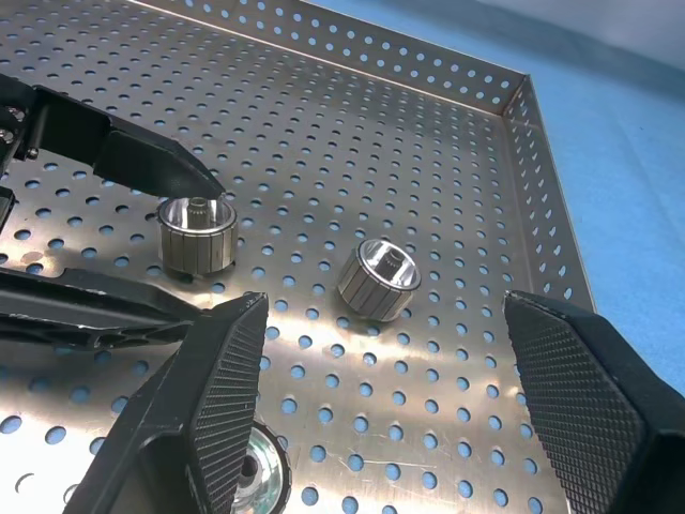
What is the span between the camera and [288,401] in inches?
6.83

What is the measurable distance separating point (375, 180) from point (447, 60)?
150 millimetres

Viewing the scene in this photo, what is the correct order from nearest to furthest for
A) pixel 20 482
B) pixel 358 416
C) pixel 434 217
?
pixel 20 482 < pixel 358 416 < pixel 434 217

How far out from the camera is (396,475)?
16.7 cm

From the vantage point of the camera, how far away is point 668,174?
439 millimetres

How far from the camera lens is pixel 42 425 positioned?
14.5 centimetres

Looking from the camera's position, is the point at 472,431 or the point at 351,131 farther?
the point at 351,131

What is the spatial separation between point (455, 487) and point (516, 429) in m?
0.045

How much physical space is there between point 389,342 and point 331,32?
0.271 meters

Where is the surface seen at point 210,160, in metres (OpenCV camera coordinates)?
(-0.074, -0.056, 0.253)

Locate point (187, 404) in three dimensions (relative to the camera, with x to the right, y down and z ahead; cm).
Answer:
(-2.2, 2.2, 6.3)

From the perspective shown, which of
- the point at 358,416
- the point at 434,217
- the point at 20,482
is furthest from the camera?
the point at 434,217

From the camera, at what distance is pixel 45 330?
11.7cm

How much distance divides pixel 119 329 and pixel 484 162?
288 millimetres

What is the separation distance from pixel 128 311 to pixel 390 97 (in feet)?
0.965

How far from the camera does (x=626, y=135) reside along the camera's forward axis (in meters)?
0.471

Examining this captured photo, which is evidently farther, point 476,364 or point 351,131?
point 351,131

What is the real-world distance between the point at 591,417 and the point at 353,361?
131 millimetres

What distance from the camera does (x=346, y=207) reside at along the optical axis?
0.262m

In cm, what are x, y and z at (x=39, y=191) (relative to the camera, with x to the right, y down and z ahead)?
(-14.3, -3.1, 20.4)

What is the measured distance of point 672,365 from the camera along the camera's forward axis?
0.254m

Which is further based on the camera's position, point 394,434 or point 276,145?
point 276,145

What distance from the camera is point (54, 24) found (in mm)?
301
